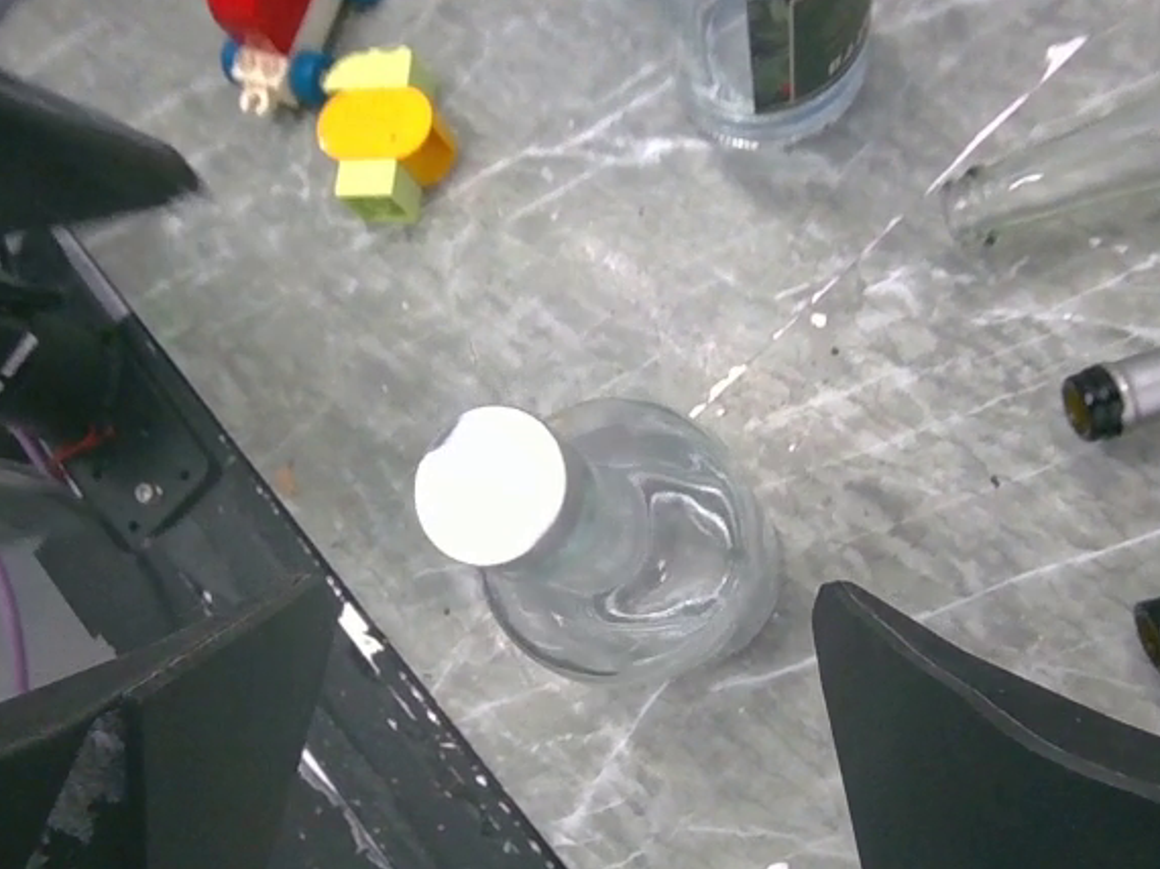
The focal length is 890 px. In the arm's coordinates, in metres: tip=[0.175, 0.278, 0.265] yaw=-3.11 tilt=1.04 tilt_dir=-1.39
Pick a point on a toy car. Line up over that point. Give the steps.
Toy car: pixel (275, 58)
Spot straight below the gripper: (642, 601)
Error right in the picture ≈ -0.233 m
Error up in the picture ≈ 0.291 m
Picture right, in the arm's axes = (cos(yaw), sin(yaw)) = (cos(-3.11), sin(-3.11)) = (-1.000, -0.032)
Picture up, in the arm's axes = (-sin(yaw), cos(yaw)) = (0.032, -1.000)
Move = error right × picture right + error up × picture up = -0.233 × (-1.000, -0.032) + 0.291 × (0.032, -1.000) = (0.242, -0.284) m
Goal = tip + move = (0.175, 0.278) + (0.242, -0.284) = (0.417, -0.006) m
Distance to move = √(0.242² + (-0.284)²) = 0.373 m
Already lined up (within 0.02 m)? 0.373 ≥ 0.02, so no
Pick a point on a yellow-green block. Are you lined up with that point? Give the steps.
Yellow-green block: pixel (377, 186)
Spot straight below the gripper: (642, 601)
Error right in the picture ≈ -0.168 m
Error up in the picture ≈ 0.207 m
Picture right, in the arm's axes = (cos(yaw), sin(yaw)) = (cos(-3.11), sin(-3.11)) = (-1.000, -0.032)
Picture up, in the arm's axes = (-sin(yaw), cos(yaw)) = (0.032, -1.000)
Move = error right × picture right + error up × picture up = -0.168 × (-1.000, -0.032) + 0.207 × (0.032, -1.000) = (0.175, -0.202) m
Goal = tip + move = (0.175, 0.278) + (0.175, -0.202) = (0.350, 0.076) m
Distance to move = √(0.175² + (-0.202)²) = 0.267 m
Lined up (within 0.02 m)? 0.267 ≥ 0.02, so no
